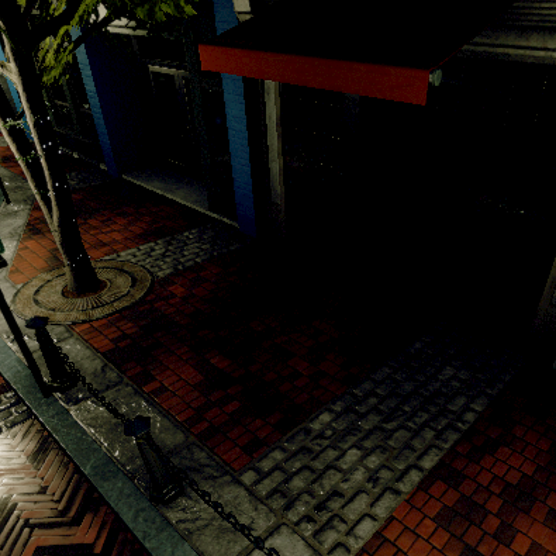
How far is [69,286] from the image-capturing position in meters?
6.98

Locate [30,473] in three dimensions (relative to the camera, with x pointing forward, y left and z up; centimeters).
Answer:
(428, 225, -183)

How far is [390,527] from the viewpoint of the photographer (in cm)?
331

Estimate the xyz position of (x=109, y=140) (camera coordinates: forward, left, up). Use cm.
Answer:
(1148, 369, 297)

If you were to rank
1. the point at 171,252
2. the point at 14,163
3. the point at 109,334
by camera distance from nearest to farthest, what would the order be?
the point at 109,334, the point at 171,252, the point at 14,163

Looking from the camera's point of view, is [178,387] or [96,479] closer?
[96,479]

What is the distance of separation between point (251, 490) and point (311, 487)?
0.52m

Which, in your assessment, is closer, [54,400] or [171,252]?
[54,400]

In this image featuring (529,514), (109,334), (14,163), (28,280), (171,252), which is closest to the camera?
(529,514)

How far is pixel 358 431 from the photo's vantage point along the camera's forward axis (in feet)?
13.9

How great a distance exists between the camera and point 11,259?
26.4 feet

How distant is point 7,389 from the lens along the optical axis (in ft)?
17.6

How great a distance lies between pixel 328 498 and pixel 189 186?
8.66m

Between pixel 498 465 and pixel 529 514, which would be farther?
pixel 498 465

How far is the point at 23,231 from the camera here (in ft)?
29.7

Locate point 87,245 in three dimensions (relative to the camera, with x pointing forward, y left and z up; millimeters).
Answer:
(8485, 3183, 453)

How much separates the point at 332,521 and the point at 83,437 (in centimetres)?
254

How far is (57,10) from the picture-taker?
602 centimetres

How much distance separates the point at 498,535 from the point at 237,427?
2581 millimetres

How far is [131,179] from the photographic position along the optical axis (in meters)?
11.6

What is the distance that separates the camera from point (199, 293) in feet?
22.5

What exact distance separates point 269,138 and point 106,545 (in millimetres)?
6282

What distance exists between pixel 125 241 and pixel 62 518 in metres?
5.50
